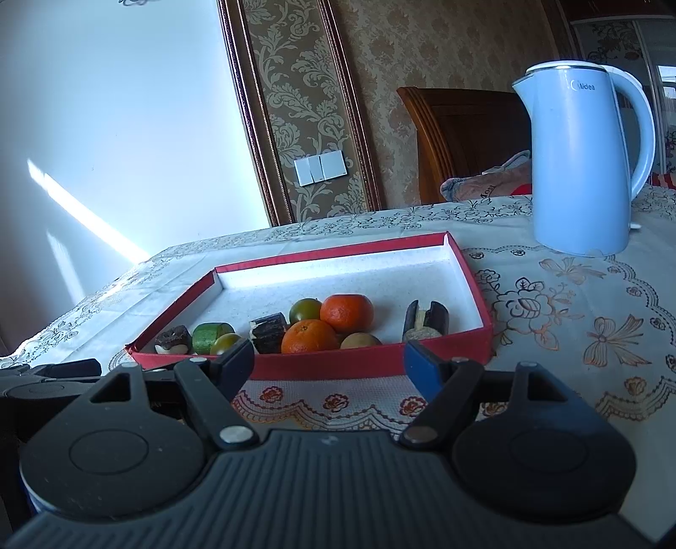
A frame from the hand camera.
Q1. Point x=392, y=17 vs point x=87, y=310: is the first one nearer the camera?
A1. no

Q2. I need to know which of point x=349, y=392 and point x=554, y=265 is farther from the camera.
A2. Looks like point x=554, y=265.

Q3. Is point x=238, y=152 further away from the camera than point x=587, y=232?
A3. yes

